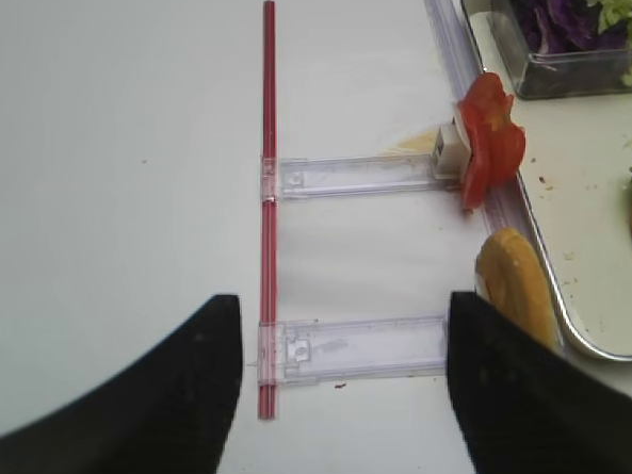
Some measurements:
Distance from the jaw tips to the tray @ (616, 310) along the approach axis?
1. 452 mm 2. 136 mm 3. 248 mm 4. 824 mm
2. 136 mm
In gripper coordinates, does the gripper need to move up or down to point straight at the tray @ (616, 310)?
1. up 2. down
2. down
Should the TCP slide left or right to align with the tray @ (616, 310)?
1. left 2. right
2. right
